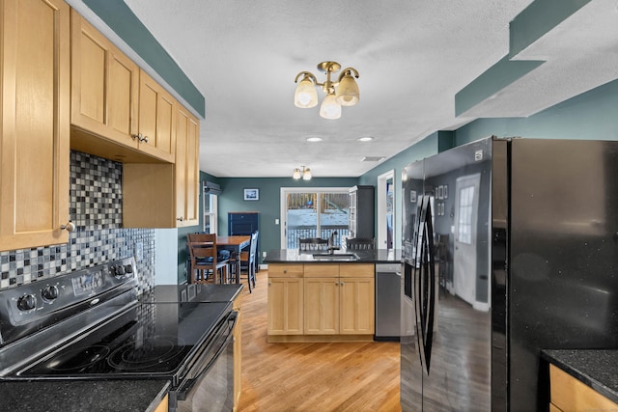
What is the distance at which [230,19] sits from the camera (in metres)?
1.41

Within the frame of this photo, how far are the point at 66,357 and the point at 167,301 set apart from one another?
0.76 metres

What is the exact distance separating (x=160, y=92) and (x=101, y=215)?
2.45ft

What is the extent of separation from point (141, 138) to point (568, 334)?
2.01 m

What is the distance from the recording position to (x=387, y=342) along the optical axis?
335 centimetres

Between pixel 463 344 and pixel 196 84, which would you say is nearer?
pixel 463 344

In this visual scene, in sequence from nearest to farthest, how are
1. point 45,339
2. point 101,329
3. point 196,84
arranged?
point 45,339 < point 101,329 < point 196,84

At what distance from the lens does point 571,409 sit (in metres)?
1.14

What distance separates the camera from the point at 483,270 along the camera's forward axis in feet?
4.21

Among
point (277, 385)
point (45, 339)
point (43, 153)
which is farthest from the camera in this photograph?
point (277, 385)

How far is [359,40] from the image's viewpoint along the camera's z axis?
1571 millimetres

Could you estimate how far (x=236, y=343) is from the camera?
2.03 metres

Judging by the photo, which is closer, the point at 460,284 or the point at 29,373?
the point at 29,373

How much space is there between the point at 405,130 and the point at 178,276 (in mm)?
4169

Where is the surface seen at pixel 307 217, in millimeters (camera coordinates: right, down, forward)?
(-36, 287, 7941)

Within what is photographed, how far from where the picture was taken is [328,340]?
3402mm

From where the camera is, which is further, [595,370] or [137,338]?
[137,338]

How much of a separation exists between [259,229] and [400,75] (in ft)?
20.2

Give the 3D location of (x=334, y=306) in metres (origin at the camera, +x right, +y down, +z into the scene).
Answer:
(0.27, 1.04, 3.33)

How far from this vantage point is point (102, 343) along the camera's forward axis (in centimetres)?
132

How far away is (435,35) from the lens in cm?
153

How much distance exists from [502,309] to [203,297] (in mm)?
1609

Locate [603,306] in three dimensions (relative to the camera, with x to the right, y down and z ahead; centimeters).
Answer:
(119, 40, 129)
